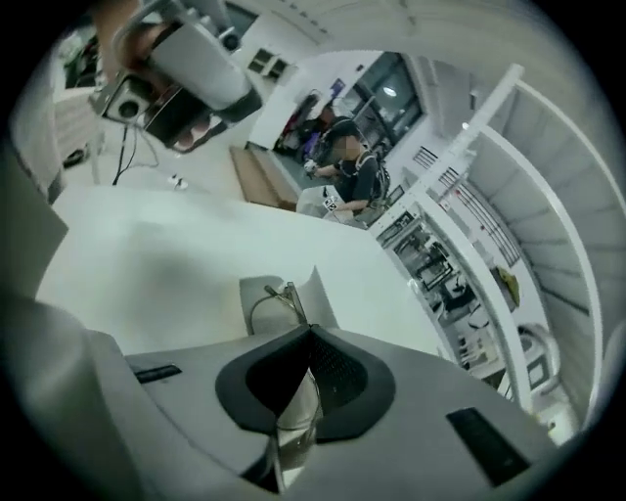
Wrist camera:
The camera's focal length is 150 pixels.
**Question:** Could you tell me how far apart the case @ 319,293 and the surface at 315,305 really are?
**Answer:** Approx. 14 millimetres.

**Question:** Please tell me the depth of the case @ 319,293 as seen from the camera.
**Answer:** Approx. 136 millimetres.

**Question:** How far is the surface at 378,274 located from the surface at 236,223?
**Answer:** Approx. 352 millimetres.

